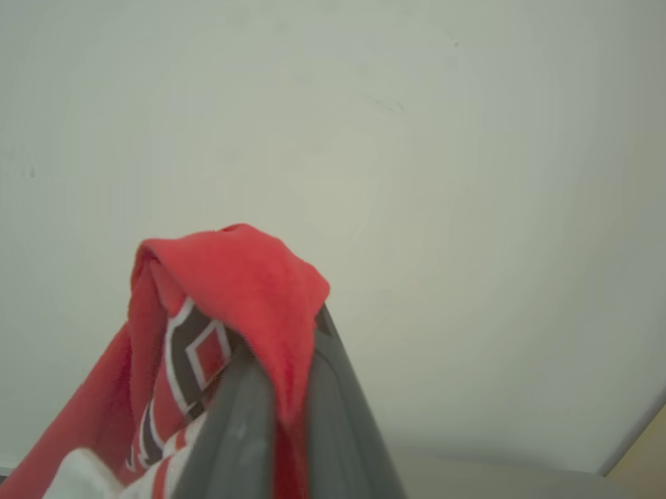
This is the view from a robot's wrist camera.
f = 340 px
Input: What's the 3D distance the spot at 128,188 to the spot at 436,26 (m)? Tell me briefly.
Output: The distance is about 0.441 m.
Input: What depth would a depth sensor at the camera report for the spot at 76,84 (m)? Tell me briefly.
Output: Maybe 0.381 m.
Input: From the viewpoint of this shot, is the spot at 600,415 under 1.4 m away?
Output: yep
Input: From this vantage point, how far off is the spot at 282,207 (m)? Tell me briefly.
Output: That's 0.472 m.
